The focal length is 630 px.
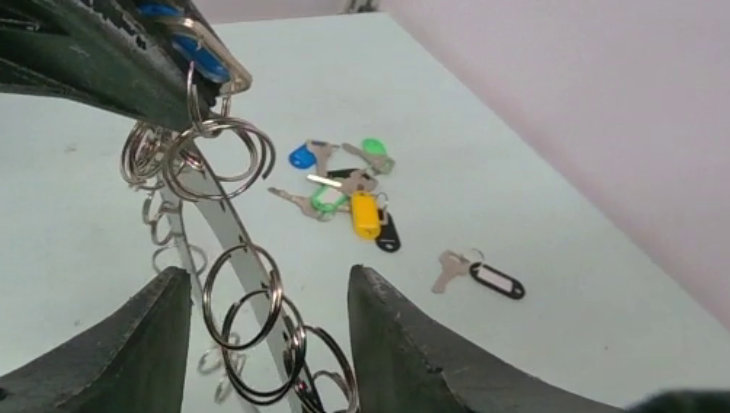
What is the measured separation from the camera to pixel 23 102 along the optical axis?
509mm

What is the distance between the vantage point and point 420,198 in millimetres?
590

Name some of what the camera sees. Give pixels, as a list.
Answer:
- keyring (279, 368)

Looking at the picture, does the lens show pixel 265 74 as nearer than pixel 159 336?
No

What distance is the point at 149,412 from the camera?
0.304 ft

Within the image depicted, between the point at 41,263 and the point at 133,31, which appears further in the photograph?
the point at 41,263

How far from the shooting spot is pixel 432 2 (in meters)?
0.787

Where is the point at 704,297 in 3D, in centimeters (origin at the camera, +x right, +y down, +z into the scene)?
(29.9, 8.1, 60.8)

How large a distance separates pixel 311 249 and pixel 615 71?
1.133 ft

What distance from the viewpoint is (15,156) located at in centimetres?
46.3

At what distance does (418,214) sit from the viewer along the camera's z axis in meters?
0.571

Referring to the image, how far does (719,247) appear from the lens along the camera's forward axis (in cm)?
59.1

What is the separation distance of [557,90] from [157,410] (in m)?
0.643

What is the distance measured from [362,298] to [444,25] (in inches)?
27.53

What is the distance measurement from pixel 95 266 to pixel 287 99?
0.936ft

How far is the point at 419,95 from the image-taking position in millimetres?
718

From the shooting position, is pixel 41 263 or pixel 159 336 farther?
pixel 41 263

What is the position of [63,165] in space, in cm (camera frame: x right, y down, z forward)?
(-24.3, -3.4, 47.3)
